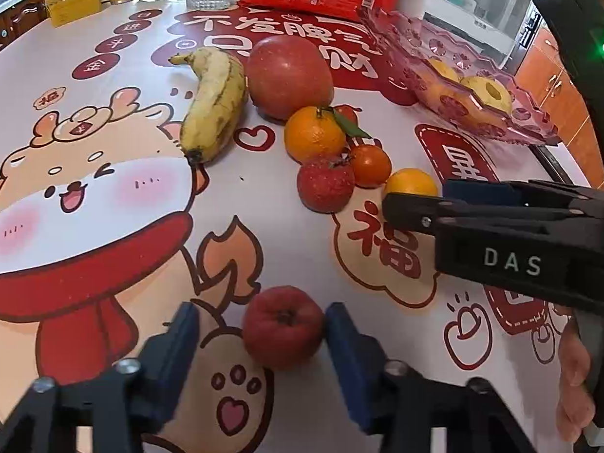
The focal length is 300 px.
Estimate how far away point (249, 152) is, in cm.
19.7
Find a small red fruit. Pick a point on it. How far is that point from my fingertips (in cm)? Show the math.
Where the fingertips would meet: at (257, 312), depth ≈ 13.1 cm
Small red fruit: at (284, 326), depth ≈ 10.6 cm
Ahead = object depth - fingertip depth = 10.6 - 13.1 = -2.5 cm
Right of the fingertips ≈ 1.0 cm
Down from the fingertips ≈ -0.1 cm
Distance = √(ahead² + right² + down²) = √((-2.5)² + 1.0² + (-0.1)²) = 2.7 cm
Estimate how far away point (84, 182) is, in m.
0.17
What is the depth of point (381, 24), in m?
0.29
